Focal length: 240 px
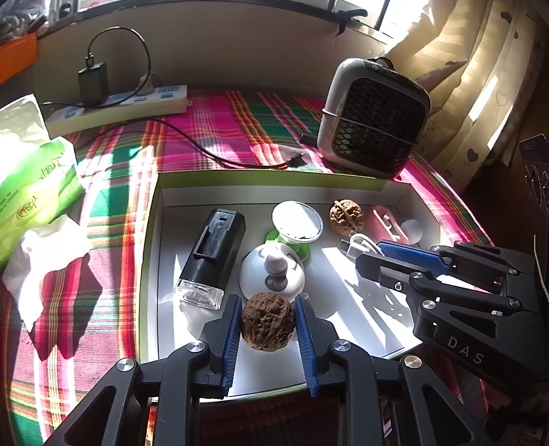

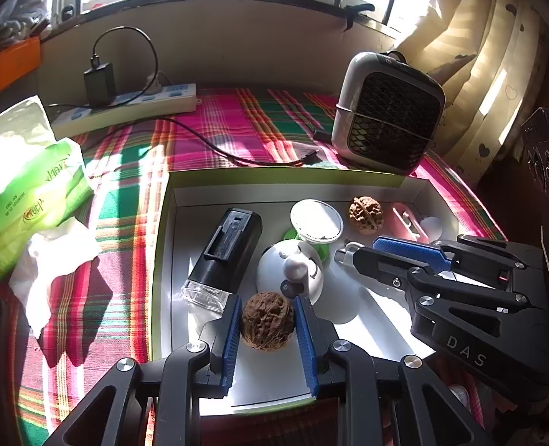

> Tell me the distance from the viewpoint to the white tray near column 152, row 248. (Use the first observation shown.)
5.0 in
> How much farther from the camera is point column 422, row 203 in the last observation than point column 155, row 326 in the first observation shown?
4.1 in
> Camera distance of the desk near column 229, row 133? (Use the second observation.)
10.4 in
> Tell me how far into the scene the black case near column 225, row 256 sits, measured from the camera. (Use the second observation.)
4.9 in
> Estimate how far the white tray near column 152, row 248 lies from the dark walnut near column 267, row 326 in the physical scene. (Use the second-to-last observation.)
3.2 in
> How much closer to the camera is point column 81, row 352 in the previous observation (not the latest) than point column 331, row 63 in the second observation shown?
13.8 in
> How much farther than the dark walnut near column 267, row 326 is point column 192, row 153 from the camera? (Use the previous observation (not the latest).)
5.2 in
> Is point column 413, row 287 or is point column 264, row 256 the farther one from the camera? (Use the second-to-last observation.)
Point column 264, row 256
